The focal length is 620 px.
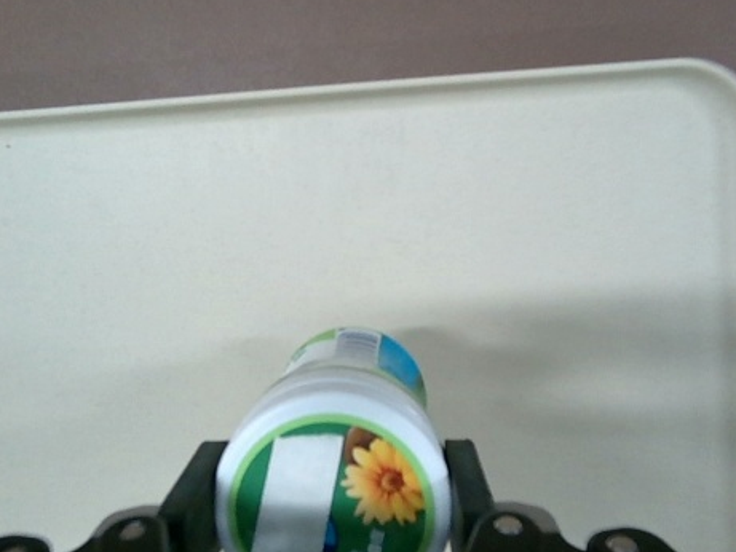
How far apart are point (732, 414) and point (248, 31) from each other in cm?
27.6

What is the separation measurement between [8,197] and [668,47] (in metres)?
0.309

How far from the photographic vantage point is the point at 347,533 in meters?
0.133

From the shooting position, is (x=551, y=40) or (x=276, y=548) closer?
(x=276, y=548)

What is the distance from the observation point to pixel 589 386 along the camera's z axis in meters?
0.276

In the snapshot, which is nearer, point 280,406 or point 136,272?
point 280,406

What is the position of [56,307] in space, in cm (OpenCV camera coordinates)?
(-14.8, 1.5, 29.5)

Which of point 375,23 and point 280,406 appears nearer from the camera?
point 280,406

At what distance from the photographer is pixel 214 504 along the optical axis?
134 mm

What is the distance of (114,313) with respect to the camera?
0.292 m

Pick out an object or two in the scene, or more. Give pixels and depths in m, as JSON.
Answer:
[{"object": "green gum", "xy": [334, 508], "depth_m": 0.132}, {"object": "cream tray", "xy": [99, 251], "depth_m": 0.290}]

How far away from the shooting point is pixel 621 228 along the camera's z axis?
26.7cm

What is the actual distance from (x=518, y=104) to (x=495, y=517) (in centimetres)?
20.1

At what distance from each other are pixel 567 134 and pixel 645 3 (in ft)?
0.214

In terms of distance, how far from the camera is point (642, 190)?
0.265 meters

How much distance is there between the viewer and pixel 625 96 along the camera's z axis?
0.261 metres

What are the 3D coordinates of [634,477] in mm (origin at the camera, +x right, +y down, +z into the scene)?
(120, 91, 278)

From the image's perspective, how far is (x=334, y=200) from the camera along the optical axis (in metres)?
0.277
